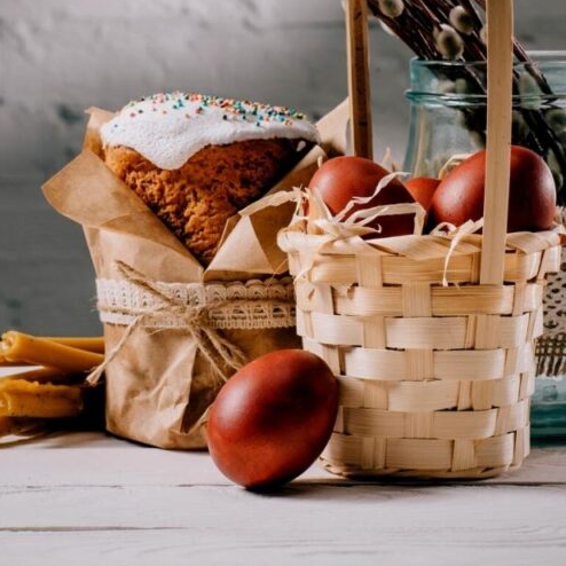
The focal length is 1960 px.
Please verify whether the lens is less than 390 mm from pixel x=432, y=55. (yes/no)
No.
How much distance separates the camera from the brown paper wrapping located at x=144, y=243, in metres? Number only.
0.769
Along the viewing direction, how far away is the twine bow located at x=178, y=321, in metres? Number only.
0.769
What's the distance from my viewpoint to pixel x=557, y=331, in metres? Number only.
0.768
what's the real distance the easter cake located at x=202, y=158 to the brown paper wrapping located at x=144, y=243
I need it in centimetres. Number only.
4.1
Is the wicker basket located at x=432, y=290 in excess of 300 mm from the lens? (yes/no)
Yes.
